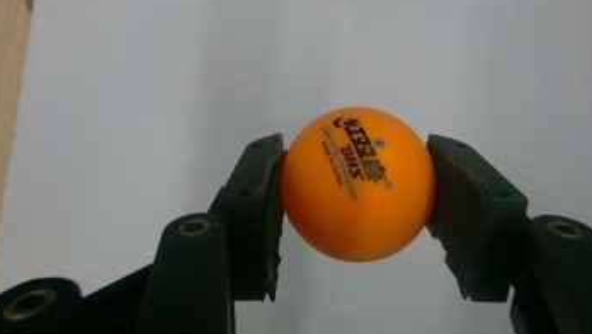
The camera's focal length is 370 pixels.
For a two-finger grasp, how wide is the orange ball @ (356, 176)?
0.033 metres
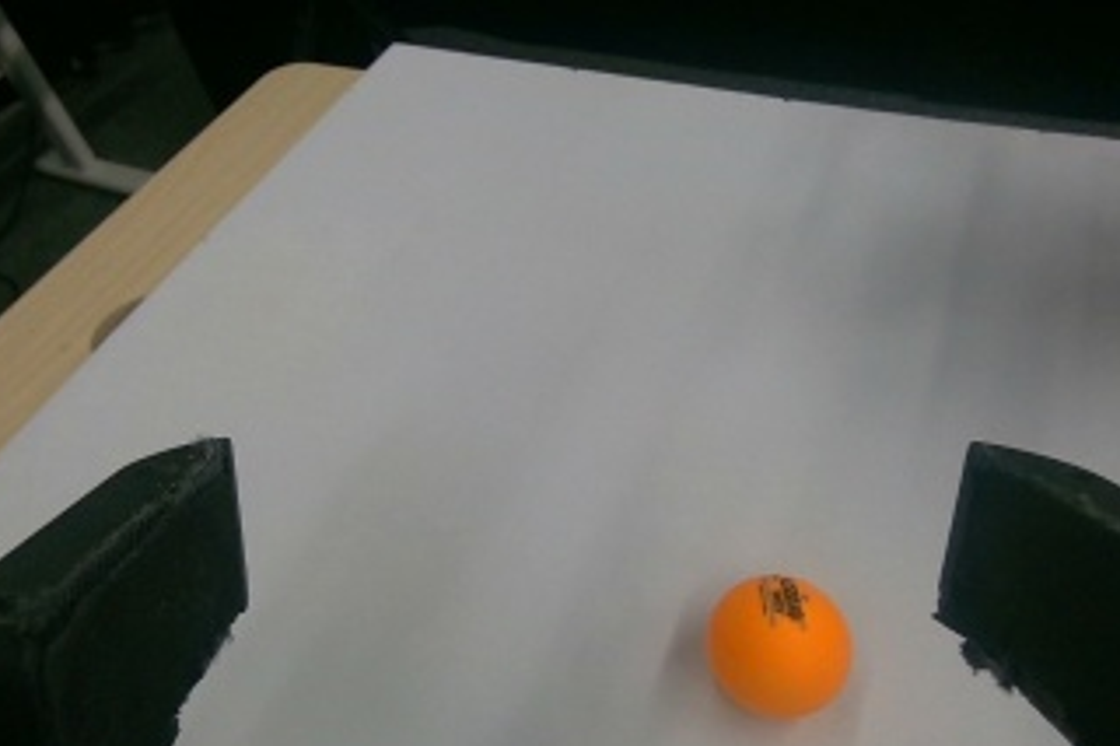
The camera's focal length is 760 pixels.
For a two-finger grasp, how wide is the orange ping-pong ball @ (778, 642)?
0.039 metres
